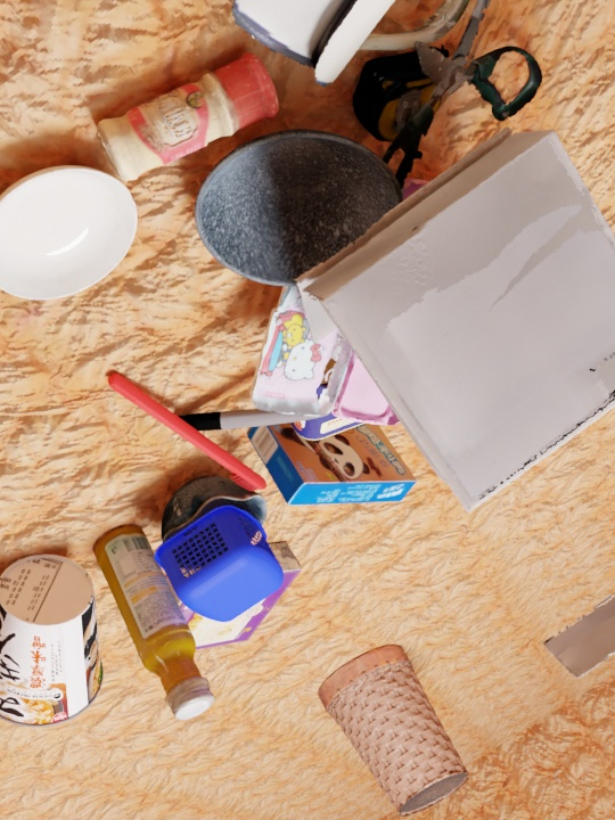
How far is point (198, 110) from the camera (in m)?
0.62
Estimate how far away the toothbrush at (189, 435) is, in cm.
89.0
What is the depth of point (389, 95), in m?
0.69
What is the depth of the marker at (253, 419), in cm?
88.7
